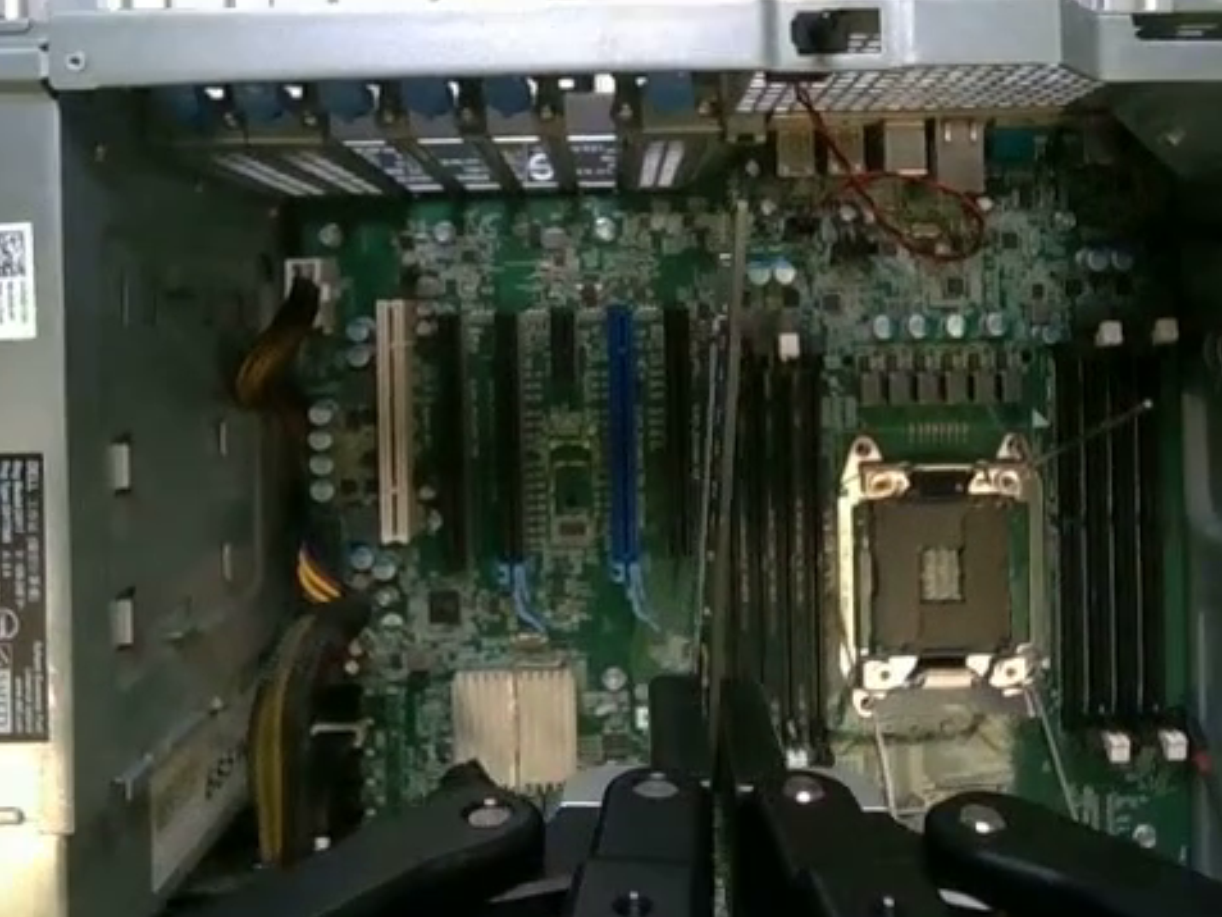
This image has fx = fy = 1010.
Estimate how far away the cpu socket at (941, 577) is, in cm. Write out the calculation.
Real size ≈ 8.2 cm
Edges: (941, 464), (941, 690)
Size in pixels = 690 - 464 = 226 px
Distance from the camera = focal length × real size / size in pixels = 1010 × 8.2 / 226 = 36.6 cm
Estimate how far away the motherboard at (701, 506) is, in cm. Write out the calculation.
Real size ≈ 32.2 cm
Edges: (307, 521), (1178, 490)
Size in pixels = √((1178 - 307)² + (521 - 490)²) = 872 px
Distance from the camera = focal length × real size / size in pixels = 1010 × 32.2 / 872 = 37.3 cm
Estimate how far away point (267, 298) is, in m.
0.36
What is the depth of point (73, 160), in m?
0.23
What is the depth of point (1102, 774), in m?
0.37
